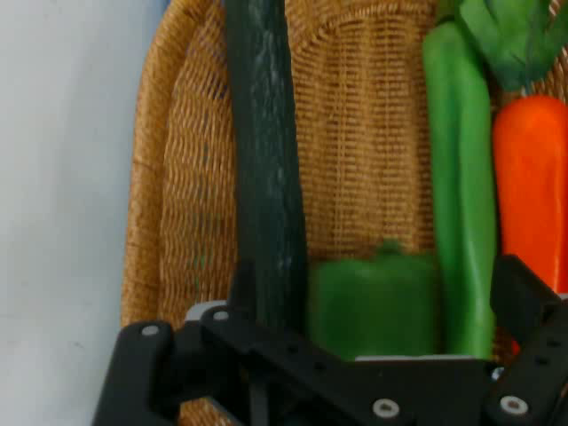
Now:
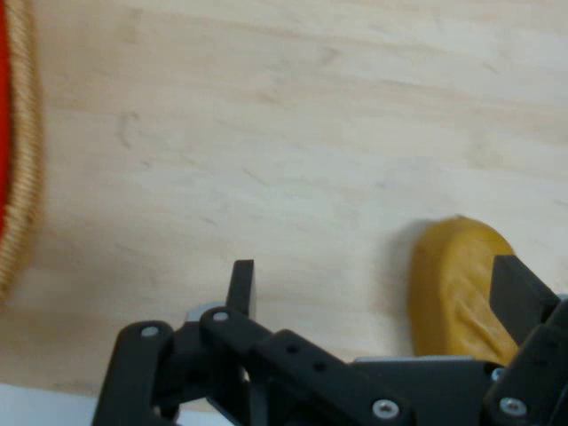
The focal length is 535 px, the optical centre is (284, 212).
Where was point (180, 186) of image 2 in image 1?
out of view
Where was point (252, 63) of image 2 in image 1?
out of view
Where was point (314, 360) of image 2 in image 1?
on the gripper
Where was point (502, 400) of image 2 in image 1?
on the gripper
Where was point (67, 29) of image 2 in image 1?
out of view
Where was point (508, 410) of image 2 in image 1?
on the gripper
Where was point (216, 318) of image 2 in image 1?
on the gripper
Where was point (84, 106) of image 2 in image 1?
out of view
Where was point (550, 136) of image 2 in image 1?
out of view
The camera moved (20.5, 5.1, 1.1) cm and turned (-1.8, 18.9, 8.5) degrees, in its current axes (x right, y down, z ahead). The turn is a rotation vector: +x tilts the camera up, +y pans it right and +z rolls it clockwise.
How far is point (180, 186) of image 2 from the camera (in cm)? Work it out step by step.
Same point in image 1: out of view, so can't triangulate
Estimated depth: about 32.4 cm
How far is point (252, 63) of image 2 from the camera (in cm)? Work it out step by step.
Same point in image 1: out of view, so can't triangulate
Estimated depth: about 33.7 cm
